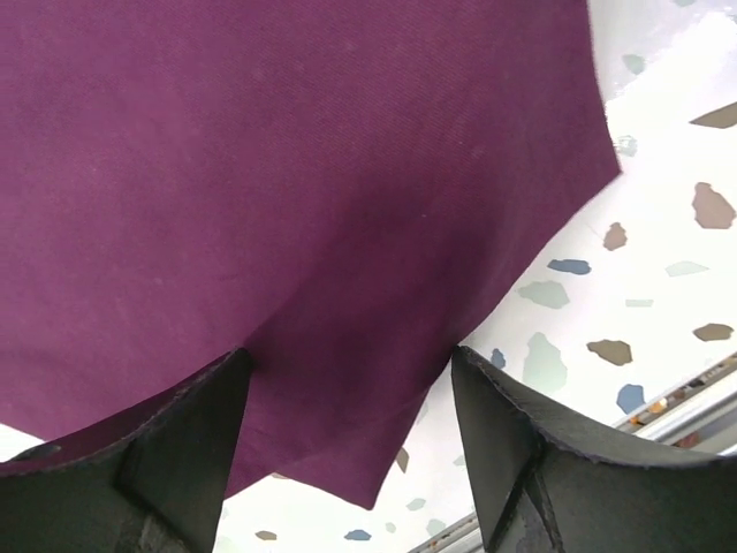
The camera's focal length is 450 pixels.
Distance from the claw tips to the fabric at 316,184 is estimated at 5.8 cm.
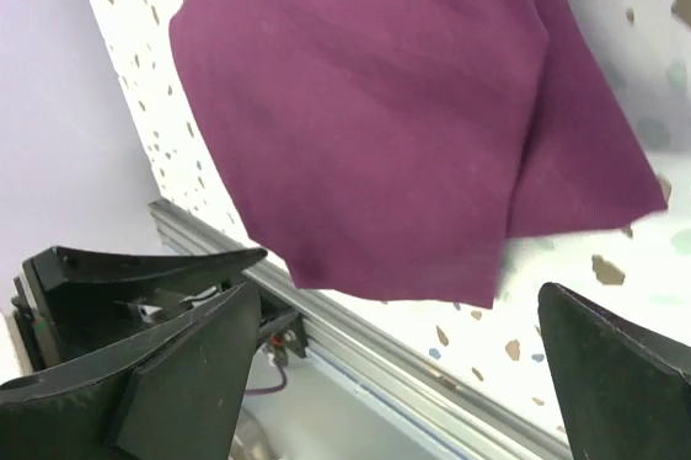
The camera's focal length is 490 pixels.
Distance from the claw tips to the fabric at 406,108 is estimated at 9.3 cm.
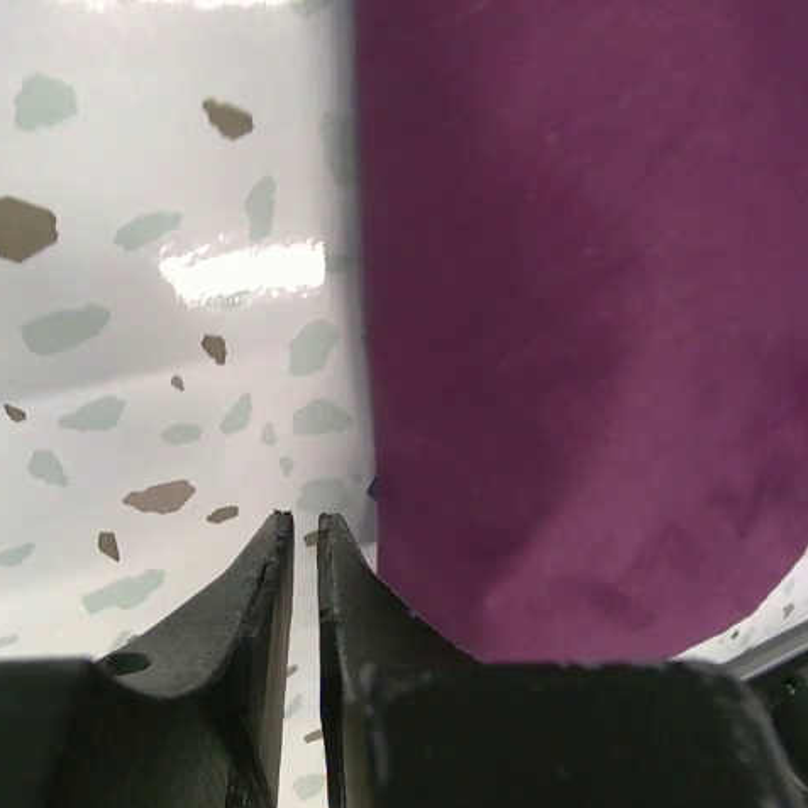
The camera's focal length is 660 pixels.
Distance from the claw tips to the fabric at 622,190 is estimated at 10.1 cm.
